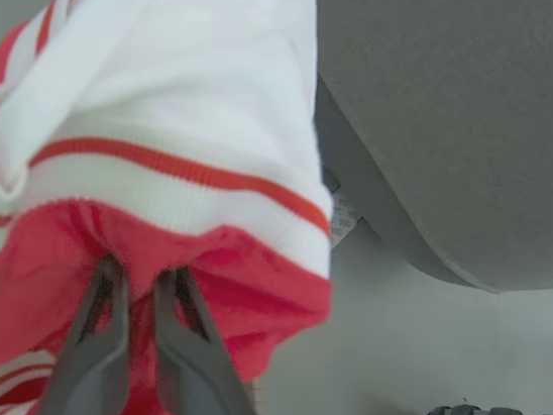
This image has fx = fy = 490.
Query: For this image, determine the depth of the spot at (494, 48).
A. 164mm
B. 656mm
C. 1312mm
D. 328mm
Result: D
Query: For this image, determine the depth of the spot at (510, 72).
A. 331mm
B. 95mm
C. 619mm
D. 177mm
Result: A
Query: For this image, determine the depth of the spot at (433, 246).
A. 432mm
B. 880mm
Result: A
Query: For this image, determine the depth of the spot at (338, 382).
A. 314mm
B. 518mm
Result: B
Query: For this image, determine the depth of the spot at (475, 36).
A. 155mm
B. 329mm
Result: B
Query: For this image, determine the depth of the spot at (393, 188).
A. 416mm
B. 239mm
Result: A
